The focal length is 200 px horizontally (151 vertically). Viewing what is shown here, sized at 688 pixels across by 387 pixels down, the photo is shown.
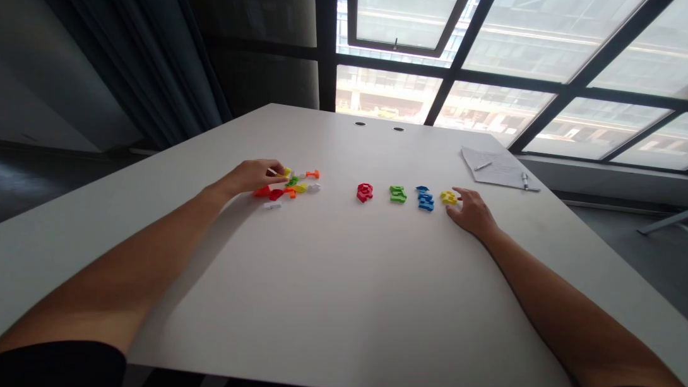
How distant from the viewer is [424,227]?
0.419 meters

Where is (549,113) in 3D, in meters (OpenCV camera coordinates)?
(1.560, -0.804, 1.344)

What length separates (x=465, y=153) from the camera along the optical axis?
777 mm

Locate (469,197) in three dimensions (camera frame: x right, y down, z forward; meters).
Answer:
(0.300, 0.011, 0.439)

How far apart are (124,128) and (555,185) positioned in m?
3.712

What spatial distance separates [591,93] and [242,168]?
85.99 inches

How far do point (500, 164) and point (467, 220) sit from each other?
519 millimetres

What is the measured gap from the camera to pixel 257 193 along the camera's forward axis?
0.494 meters

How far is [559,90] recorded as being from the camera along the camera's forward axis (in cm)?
119.4

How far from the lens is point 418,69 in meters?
1.173

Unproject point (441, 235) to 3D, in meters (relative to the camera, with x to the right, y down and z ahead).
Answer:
(0.210, 0.119, 0.398)

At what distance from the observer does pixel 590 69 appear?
42.46 inches

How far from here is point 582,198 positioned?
161.7 centimetres

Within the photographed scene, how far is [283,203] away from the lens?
1.572 feet

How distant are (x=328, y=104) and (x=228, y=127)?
3.340ft

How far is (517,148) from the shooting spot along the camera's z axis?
1.582 metres
